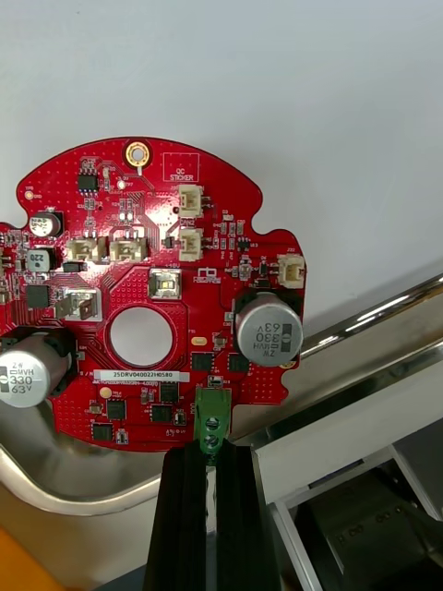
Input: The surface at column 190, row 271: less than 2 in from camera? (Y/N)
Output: N
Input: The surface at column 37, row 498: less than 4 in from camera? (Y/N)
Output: N
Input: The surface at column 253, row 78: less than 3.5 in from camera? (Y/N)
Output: N
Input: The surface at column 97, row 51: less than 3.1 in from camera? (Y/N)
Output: N
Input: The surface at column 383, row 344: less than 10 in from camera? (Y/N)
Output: Y
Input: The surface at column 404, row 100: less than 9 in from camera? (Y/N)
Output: Y
